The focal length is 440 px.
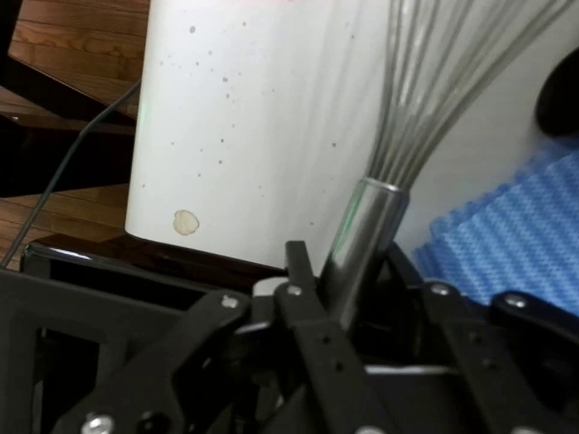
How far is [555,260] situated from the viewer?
153 millimetres

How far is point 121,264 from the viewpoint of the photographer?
225 mm

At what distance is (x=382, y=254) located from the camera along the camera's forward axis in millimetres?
151

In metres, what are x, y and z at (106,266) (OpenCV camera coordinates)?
(-0.095, 0.026, 0.223)

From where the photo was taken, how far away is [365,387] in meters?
0.081

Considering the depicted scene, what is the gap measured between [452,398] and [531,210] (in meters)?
0.089

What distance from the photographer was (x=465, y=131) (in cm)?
17.7

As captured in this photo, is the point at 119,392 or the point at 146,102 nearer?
the point at 119,392

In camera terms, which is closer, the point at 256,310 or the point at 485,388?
the point at 485,388

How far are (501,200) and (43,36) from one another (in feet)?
4.340

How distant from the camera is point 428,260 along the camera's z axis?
16.2 centimetres

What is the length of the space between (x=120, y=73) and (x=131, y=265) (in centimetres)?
104.6

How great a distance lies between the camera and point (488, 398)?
0.260 feet

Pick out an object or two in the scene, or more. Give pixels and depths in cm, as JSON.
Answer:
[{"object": "whisk", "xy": [395, 160], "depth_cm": 15.1}, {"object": "white counter", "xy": [248, 174], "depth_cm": 20.0}, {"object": "ribbed blue cloth", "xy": [556, 235], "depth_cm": 15.3}]

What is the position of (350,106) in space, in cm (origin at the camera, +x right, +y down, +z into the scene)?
(2.5, -4.7, 18.8)

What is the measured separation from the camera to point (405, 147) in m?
0.150

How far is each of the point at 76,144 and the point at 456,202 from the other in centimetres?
59.4

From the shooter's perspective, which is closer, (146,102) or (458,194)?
(458,194)
